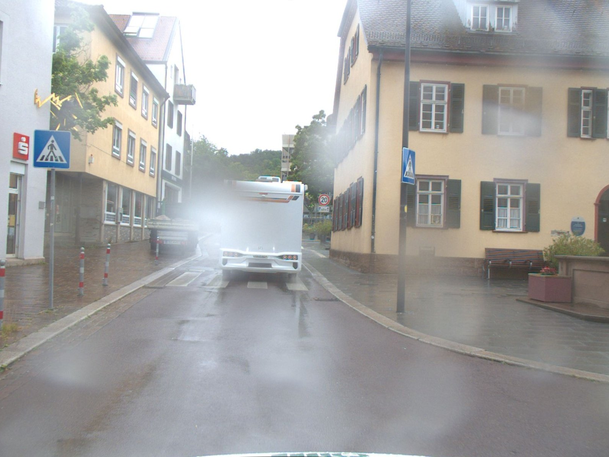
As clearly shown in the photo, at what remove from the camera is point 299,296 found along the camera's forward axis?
53.5ft

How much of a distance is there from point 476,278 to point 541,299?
722 centimetres

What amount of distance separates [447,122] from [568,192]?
4625 millimetres

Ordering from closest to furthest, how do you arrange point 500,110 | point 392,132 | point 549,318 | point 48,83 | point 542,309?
point 549,318
point 542,309
point 48,83
point 392,132
point 500,110

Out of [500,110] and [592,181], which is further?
[500,110]

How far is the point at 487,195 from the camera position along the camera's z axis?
20.7 meters

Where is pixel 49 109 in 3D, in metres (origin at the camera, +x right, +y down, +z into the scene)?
(-7.75, -3.46, 18.47)

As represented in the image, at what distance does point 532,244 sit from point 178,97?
3353 cm

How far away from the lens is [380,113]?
805 inches

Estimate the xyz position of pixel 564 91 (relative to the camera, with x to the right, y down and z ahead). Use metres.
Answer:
(8.72, -4.38, 20.87)

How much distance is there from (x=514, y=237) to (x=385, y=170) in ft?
15.7

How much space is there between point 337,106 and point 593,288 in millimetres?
21044

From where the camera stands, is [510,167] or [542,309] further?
[510,167]

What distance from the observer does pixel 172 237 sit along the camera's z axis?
26060 mm

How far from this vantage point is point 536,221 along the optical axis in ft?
67.7

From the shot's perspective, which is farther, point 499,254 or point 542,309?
point 499,254

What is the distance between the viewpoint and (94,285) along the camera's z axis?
473 inches

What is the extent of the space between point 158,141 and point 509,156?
28.8 m

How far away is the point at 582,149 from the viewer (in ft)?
68.5

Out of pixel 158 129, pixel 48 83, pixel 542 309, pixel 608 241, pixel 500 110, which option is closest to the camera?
pixel 542 309

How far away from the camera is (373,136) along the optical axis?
67.4 feet

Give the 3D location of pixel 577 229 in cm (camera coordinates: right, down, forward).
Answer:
(911, 2, 2073)

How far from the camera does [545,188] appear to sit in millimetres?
20806
